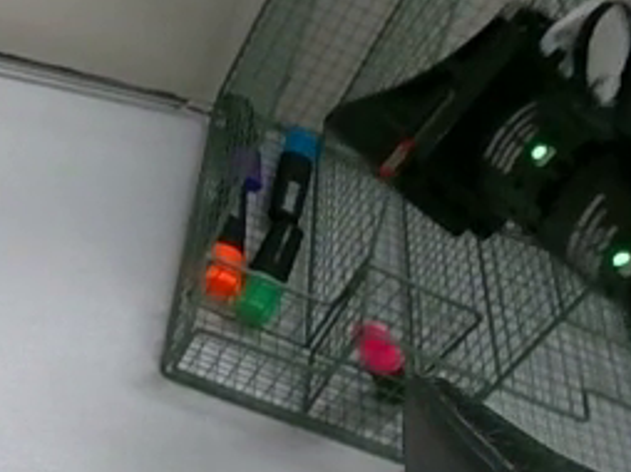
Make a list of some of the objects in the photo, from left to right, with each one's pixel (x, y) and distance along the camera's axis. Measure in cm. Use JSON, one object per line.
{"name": "orange and black marker", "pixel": [224, 274], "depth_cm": 63.3}
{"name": "pink object", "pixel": [376, 349], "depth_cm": 57.0}

